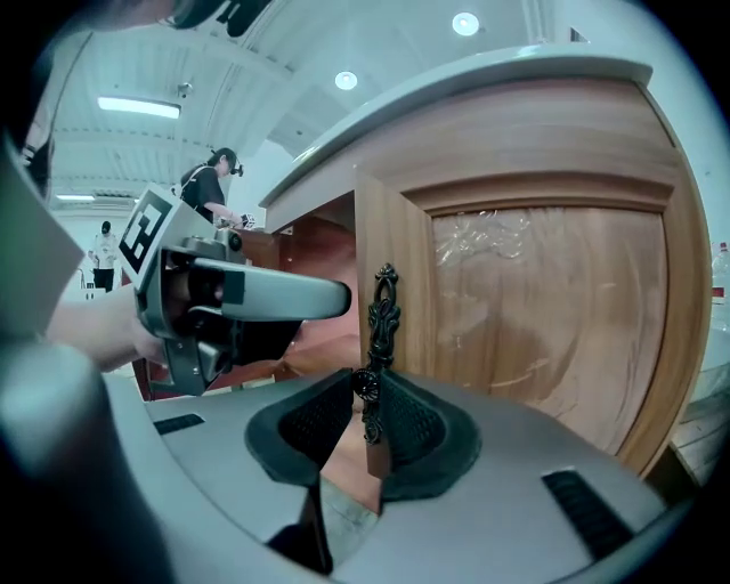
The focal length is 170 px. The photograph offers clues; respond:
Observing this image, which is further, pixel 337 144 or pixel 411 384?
pixel 337 144

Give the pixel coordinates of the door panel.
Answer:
[536, 321]

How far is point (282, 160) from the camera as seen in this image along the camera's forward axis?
324.5 centimetres

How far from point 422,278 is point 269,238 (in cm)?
33.9

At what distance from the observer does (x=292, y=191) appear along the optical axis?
27.6cm

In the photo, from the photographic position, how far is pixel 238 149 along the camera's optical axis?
1.981 m

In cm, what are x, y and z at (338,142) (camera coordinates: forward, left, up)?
(18.8, 4.0, 19.0)

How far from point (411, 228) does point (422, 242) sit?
1.2cm

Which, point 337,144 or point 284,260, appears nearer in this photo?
point 337,144

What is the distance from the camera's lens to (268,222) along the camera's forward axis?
34.0 cm

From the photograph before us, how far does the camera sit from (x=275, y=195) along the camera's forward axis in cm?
31.0

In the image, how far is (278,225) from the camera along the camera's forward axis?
31.0cm

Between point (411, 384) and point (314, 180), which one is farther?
point (314, 180)

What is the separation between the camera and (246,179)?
232.3 centimetres

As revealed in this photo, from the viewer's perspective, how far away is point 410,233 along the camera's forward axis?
11.5 cm

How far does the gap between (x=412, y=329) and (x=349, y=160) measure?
0.689 ft

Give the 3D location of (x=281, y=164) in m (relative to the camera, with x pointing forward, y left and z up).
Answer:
(3.187, 1.972, 2.729)

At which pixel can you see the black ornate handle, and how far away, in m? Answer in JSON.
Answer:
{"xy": [379, 314], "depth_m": 0.101}

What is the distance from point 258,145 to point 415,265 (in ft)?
10.202
